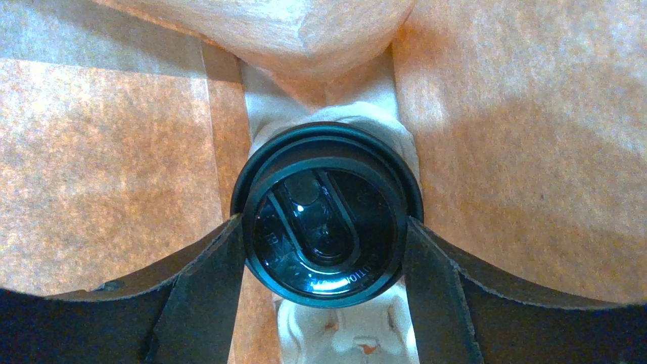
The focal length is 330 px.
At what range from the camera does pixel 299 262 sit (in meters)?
0.14

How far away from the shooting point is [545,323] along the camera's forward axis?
0.05 m

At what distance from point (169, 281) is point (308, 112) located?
190 millimetres

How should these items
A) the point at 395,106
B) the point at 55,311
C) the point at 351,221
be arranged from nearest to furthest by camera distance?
1. the point at 55,311
2. the point at 351,221
3. the point at 395,106

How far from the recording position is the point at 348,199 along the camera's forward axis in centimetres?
13.9

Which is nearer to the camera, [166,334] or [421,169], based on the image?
[166,334]

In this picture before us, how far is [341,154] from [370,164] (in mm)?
12

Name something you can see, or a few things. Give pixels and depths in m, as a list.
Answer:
- takeout coffee (327, 228): 0.143 m

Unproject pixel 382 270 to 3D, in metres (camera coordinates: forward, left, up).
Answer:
(0.143, -0.024, -0.037)

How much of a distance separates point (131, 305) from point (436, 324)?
8.5 centimetres

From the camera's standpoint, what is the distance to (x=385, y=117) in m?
0.21

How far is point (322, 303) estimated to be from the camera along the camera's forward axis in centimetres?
14.7

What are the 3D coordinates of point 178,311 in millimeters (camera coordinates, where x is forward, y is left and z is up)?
(78, 36, -30)

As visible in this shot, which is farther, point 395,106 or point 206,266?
point 395,106

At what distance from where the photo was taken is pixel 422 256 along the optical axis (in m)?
0.12

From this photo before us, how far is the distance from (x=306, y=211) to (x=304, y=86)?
5.24 inches

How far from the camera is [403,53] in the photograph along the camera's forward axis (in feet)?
0.66

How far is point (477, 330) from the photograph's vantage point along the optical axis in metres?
0.07
